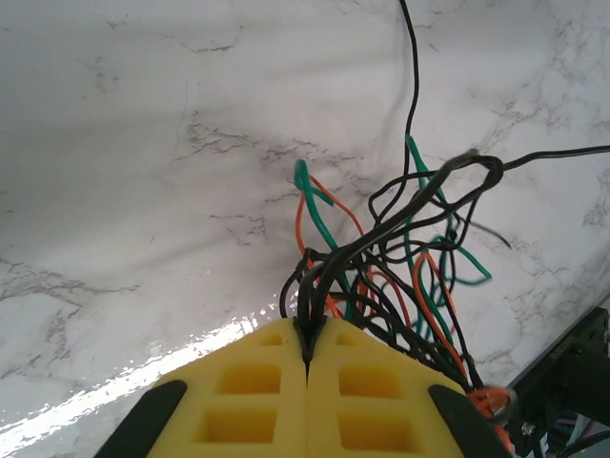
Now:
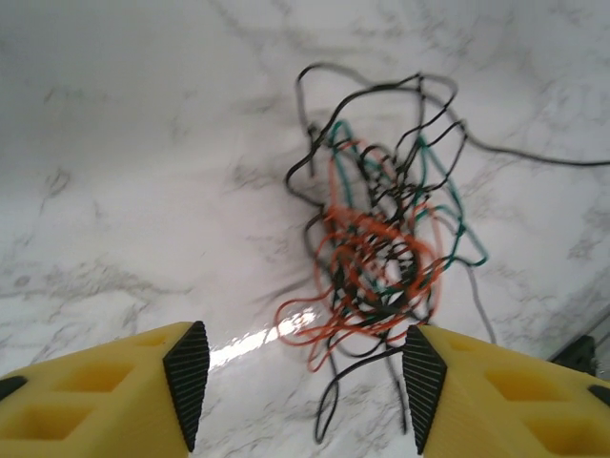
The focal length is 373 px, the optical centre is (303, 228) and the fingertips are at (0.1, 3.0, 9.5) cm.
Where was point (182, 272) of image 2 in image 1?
[124, 265]
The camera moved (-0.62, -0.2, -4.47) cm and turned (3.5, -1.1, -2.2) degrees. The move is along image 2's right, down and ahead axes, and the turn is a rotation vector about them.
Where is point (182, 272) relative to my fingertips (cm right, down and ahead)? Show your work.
In image 1: (124, 265)
Lens distortion: small
With the camera's turn undone = (124, 265) rotated by (-3.5, 1.1, 2.2) degrees = (130, 281)
Shift in x = 130 - 182 = -52 px
Pixels from centre = 130 - 303 = -173 px
Depth = (focal length * move right - pixels from centre * move ahead) / shift = (373 * (-0.62) - (-173) * (-4.47)) / (-52) = (-231.26 - 773.31) / (-52) = -1004.57 / (-52) = 19.3 cm
Right of the camera = (x - centre x) * depth / focal length = (182 - 303) * 19.3 / 373 = -6.3 cm
Down from the camera = (y - centre y) * depth / focal length = (272 - 228) * 19.3 / 373 = 2.3 cm
From the fingertips = (right, down, depth) - fingertips = (-6.3, 2.3, 19.3) - (0.1, 3.0, 9.5) = (-6.4, -0.7, 9.8) cm
Would closing now pinch that exact spot? no
